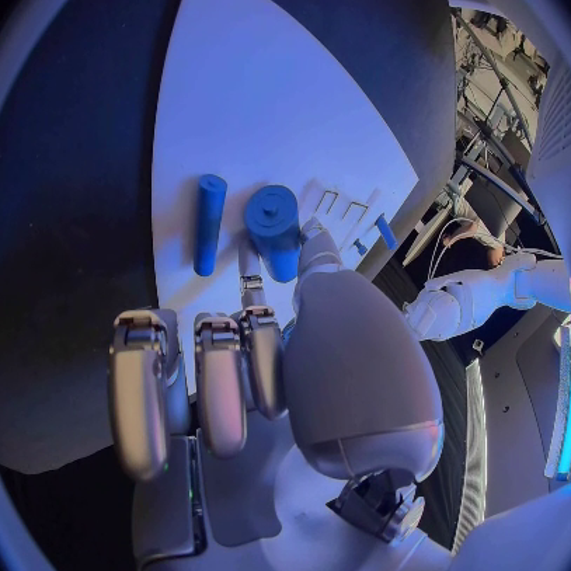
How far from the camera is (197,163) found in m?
0.077

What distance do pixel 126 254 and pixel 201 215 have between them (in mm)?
49

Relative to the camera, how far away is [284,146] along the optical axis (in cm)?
10.0

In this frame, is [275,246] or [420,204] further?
[420,204]

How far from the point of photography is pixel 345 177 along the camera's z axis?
15.3 centimetres

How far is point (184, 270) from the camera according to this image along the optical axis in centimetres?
11.5

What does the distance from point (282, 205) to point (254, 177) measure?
0.021 meters

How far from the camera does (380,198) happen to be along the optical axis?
0.740 ft

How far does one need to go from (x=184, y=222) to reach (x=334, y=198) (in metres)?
0.110

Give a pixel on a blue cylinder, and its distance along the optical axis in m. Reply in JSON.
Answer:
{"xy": [274, 229], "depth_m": 0.108}

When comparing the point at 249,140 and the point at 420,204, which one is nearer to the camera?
the point at 249,140

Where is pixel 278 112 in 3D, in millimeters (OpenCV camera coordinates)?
(-4, -72, 83)

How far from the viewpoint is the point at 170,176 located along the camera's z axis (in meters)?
0.073

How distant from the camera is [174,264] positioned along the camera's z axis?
0.107 metres

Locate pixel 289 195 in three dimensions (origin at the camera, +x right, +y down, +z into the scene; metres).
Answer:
(0.002, -0.044, 0.110)

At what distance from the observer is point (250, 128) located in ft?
0.267

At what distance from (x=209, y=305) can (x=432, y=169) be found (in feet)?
1.470

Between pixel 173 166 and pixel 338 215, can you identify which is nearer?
pixel 173 166
